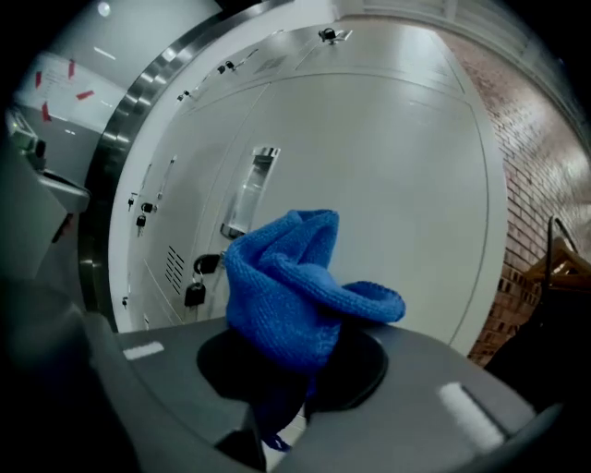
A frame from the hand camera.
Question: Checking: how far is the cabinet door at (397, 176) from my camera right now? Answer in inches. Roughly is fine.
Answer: About 4 inches.

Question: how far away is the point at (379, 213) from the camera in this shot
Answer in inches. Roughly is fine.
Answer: It's 4 inches away.

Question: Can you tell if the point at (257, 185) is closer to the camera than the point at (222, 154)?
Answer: yes

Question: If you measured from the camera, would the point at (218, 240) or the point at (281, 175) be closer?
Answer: The closer one is the point at (281, 175).

